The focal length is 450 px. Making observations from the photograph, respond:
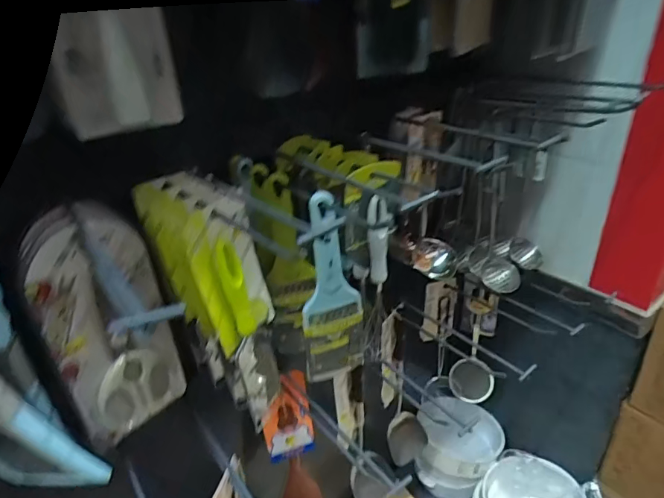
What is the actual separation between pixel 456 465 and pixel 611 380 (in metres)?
0.46

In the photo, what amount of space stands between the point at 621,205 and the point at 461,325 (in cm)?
48.1

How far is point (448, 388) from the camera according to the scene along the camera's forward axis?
1.17m

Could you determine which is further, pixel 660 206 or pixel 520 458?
pixel 520 458

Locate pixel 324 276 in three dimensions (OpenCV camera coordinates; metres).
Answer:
(-0.008, 0.029, 0.476)

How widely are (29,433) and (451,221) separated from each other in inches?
36.89

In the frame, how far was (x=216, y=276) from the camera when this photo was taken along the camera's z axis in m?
0.46

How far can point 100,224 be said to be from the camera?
1.471 ft

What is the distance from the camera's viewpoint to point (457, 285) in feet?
3.06

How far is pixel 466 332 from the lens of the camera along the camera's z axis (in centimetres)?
119.3

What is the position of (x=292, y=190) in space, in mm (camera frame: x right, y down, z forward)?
(-42, -62, 481)

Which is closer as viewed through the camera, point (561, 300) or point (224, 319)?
point (224, 319)

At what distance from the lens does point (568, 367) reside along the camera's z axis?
1.08m

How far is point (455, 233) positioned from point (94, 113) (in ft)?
3.10

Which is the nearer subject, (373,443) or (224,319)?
(224,319)

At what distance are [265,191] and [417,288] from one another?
39.7 centimetres

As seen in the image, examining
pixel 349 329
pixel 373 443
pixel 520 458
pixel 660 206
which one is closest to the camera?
pixel 349 329

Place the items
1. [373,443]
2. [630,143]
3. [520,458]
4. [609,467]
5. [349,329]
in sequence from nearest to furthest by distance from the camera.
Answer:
[349,329] → [630,143] → [609,467] → [520,458] → [373,443]

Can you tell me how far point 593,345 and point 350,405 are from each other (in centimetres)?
60.1

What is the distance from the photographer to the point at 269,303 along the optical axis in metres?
0.54

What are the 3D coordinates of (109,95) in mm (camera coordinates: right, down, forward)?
(-189, -130, 383)

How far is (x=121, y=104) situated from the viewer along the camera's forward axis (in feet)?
1.27

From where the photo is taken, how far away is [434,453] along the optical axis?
1226 mm
